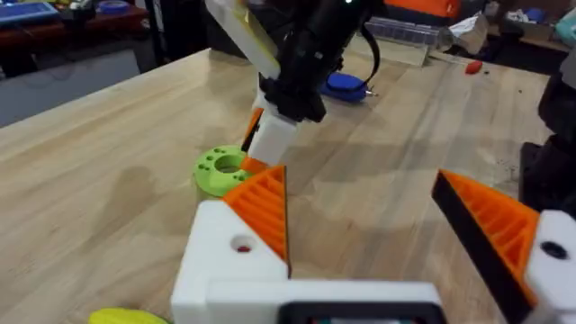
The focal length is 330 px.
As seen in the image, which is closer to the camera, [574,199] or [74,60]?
[574,199]

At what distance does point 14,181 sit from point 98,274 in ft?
0.681

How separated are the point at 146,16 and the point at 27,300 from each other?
1.517 m

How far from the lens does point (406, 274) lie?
337mm

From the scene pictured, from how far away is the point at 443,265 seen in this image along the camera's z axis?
13.69 inches

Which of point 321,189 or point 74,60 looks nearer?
point 321,189

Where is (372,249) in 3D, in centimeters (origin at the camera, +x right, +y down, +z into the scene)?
(9.5, 9.2, 35.9)

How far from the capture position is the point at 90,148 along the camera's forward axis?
0.475 m

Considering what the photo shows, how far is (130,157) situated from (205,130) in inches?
4.75

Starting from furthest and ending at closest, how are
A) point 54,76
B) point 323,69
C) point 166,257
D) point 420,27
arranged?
point 54,76 > point 420,27 > point 166,257 > point 323,69

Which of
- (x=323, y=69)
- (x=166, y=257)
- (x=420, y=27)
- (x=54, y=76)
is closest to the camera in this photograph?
(x=323, y=69)

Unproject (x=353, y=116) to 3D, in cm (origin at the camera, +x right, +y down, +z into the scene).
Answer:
(12.2, -8.8, 59.1)

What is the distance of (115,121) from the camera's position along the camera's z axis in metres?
0.536

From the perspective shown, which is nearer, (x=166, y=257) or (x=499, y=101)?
(x=166, y=257)

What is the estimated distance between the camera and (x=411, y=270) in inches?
13.41

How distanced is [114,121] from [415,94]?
56.7 cm

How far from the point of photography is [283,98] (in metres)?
0.318

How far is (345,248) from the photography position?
0.358 m

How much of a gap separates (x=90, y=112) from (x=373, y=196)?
48.3cm

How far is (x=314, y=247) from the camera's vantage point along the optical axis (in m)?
0.358

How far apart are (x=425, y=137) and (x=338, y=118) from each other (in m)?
0.148

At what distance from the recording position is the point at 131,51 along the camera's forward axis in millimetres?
1542

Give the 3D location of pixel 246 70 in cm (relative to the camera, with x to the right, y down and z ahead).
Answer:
(-8.8, -21.1, 73.0)
